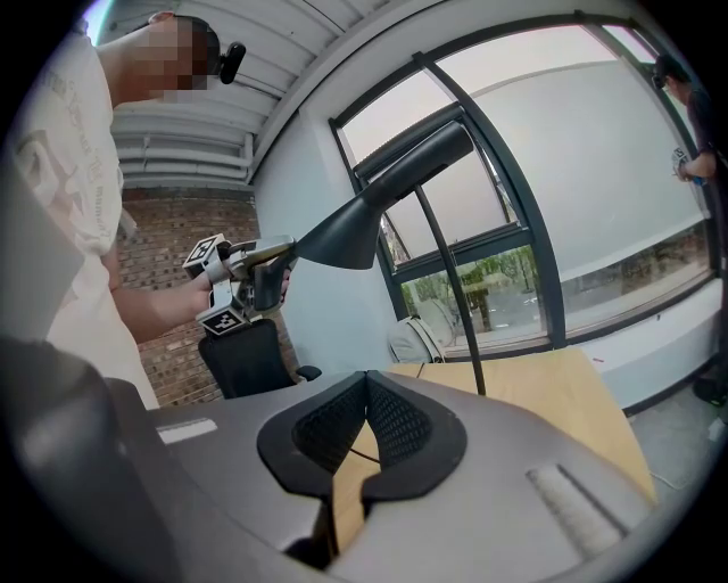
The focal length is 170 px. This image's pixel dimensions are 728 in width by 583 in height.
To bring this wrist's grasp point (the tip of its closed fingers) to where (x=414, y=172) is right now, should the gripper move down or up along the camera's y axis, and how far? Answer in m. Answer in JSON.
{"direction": "up", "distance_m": 0.193}

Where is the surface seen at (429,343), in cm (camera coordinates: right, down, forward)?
(33.9, 29.7, 88.0)

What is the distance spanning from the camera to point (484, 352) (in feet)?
2.94

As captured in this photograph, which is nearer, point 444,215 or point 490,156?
point 490,156

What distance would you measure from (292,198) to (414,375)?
4.659 feet

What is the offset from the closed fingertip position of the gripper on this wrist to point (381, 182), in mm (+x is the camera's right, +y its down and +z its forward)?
(25, -185, 88)

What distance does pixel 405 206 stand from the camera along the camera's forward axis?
47.65 inches

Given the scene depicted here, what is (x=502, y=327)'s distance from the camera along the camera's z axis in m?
0.93

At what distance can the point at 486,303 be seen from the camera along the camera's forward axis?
96.9 centimetres

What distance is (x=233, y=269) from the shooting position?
0.22 m

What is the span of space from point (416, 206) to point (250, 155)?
5.263 ft

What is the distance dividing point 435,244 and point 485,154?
70.3 cm

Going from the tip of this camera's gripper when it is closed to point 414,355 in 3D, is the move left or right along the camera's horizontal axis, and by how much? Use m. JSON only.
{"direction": "right", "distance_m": 0.262}

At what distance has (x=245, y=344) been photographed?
0.93 meters

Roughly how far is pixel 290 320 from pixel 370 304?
95.0 centimetres

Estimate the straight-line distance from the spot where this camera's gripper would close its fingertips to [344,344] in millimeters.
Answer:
1124

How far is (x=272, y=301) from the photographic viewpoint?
249 millimetres

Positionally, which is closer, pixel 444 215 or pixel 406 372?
pixel 406 372

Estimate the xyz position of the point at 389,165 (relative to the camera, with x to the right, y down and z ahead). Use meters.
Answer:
(0.162, -0.870, 1.067)

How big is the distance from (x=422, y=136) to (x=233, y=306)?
4.270ft

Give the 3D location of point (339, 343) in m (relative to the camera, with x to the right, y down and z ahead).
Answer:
(-0.195, 0.394, 1.196)

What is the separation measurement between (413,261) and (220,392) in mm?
1821

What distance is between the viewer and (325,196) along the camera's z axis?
1.02m

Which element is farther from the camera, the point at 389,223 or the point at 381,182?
the point at 389,223

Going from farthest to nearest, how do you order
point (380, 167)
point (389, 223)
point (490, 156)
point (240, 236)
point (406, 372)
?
point (240, 236), point (389, 223), point (380, 167), point (490, 156), point (406, 372)

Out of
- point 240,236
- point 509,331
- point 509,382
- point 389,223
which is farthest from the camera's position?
point 240,236

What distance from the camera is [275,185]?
1328 mm
